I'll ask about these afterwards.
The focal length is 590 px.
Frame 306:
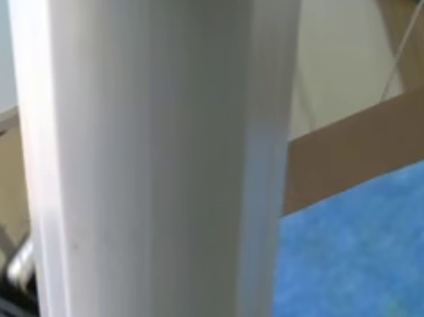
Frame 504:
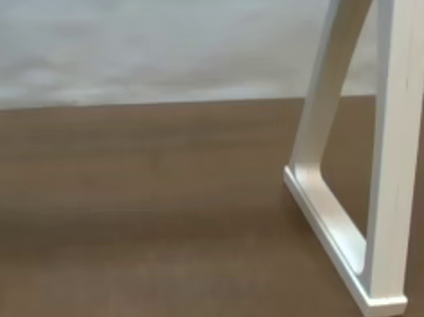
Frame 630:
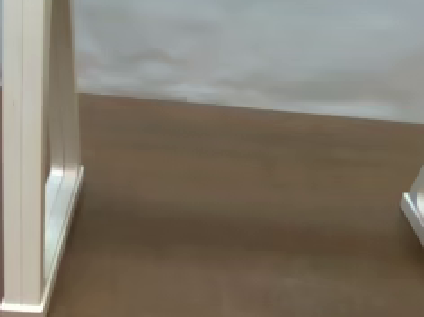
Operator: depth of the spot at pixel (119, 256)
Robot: About 395 mm.
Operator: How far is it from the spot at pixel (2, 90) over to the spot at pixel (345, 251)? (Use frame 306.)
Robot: About 1076 mm.
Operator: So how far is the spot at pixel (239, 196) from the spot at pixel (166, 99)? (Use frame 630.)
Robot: About 195 mm.
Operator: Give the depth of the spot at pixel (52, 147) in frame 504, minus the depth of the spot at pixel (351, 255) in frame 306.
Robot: -85 mm.
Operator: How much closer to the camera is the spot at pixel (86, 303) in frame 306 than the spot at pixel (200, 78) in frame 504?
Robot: 578 mm.
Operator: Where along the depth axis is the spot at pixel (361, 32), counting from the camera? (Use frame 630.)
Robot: About 614 mm.
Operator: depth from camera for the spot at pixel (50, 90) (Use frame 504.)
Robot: About 615 mm.
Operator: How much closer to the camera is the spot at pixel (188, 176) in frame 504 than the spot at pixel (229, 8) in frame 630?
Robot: 96 mm.
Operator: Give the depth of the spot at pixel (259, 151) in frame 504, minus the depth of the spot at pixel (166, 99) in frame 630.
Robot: -86 mm.
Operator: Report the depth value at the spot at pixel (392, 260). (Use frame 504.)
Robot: About 352 mm.
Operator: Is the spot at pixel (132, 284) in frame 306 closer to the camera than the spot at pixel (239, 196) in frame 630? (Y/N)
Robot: Y.
